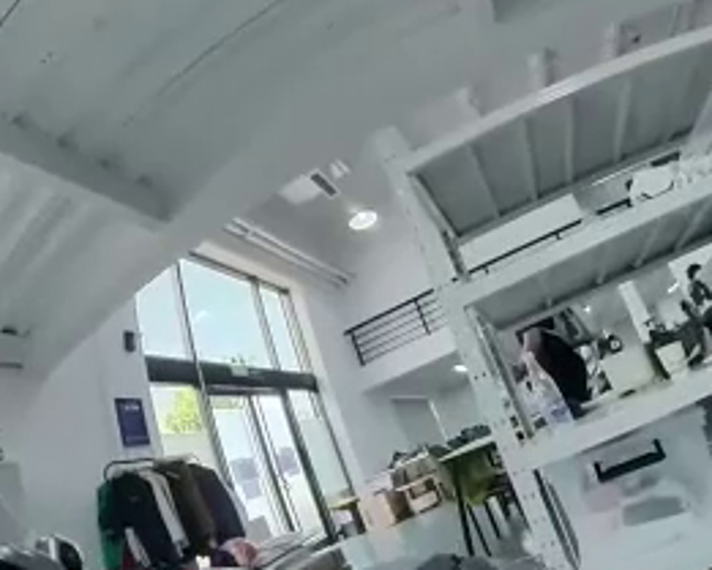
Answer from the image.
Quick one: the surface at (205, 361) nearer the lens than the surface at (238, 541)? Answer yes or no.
No
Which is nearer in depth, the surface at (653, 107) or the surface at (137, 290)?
The surface at (653, 107)
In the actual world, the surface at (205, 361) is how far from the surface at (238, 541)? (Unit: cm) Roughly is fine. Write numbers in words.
Two hundred eighty-two centimetres
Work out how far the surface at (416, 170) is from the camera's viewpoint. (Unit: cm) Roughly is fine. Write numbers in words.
One hundred fourteen centimetres
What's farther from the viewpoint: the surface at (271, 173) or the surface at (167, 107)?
The surface at (271, 173)
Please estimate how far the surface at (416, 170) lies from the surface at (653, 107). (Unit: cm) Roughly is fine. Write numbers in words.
Eighty-five centimetres
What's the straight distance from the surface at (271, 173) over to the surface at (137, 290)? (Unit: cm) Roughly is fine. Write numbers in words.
One hundred twenty-four centimetres
